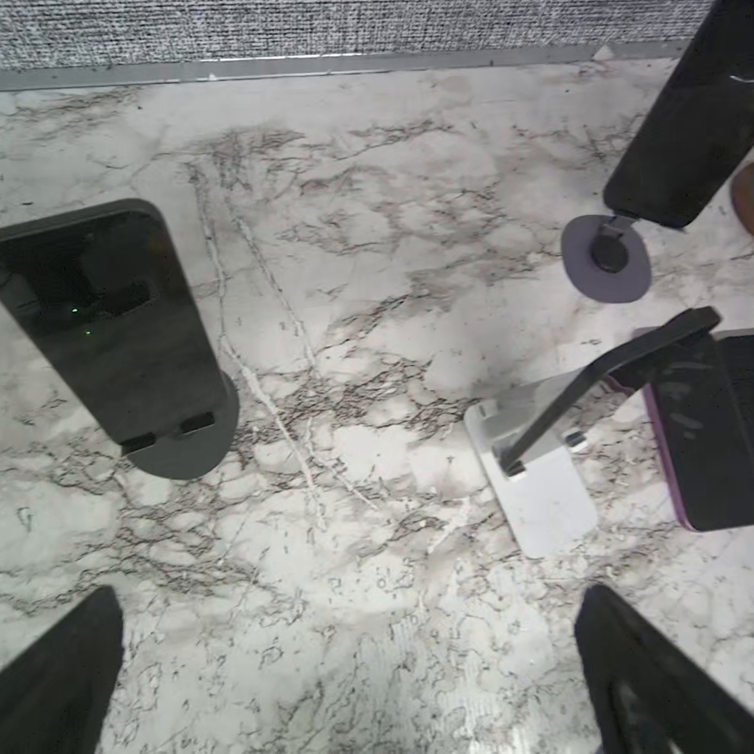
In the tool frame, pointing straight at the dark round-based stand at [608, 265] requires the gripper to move down.
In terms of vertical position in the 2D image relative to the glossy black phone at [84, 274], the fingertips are further down.
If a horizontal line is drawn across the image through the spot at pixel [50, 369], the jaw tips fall below it.
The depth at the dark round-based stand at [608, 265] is 16.1 in.
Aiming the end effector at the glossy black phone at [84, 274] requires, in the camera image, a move up.
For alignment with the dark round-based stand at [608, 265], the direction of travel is right.
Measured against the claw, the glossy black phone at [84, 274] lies left.
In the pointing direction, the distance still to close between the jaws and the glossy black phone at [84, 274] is 4.9 in.
